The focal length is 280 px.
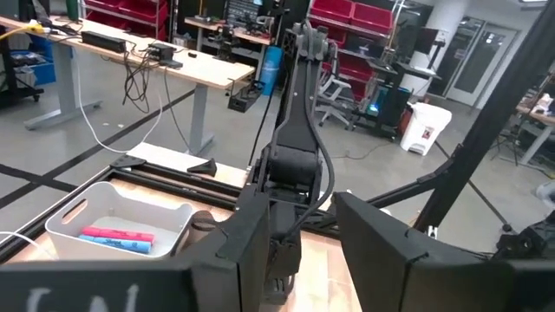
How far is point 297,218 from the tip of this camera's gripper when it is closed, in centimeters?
23.7

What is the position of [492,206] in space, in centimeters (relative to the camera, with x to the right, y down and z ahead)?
(228.8, 51.8, 297.9)

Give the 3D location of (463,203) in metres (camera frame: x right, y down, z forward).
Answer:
(1.915, 0.467, 2.900)

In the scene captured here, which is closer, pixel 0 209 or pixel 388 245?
pixel 388 245

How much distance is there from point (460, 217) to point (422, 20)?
3192 millimetres

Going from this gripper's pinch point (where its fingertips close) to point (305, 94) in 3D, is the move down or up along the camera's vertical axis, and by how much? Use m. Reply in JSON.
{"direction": "up", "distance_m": 0.110}

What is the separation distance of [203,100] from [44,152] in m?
1.198

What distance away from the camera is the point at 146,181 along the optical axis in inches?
25.84

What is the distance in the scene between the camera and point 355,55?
382.4 cm

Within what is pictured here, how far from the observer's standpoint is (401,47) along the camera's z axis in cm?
377.8

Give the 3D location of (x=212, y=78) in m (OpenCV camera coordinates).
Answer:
(-0.442, -0.530, 1.852)

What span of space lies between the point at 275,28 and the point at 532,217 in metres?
4.112

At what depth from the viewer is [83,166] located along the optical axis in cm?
198.4

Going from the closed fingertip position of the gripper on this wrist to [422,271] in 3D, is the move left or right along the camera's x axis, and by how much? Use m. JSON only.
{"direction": "right", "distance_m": 0.018}

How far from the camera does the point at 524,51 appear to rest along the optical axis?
1.471ft

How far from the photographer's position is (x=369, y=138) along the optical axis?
389.9cm

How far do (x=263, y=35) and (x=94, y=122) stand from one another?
269.6 centimetres

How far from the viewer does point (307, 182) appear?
369 mm

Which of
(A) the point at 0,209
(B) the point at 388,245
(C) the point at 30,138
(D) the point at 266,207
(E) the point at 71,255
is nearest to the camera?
(B) the point at 388,245

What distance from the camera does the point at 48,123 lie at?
2313 mm

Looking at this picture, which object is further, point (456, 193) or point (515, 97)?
point (456, 193)

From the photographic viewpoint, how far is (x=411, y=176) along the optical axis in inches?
124.12

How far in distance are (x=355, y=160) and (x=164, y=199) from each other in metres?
2.742

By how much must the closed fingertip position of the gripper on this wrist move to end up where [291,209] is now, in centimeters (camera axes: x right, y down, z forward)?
(0.5, 4.3, 23.3)

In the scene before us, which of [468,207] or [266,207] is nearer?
[266,207]

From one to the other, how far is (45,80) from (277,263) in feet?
11.586

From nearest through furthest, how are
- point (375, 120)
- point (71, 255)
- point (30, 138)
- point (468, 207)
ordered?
point (71, 255), point (30, 138), point (468, 207), point (375, 120)
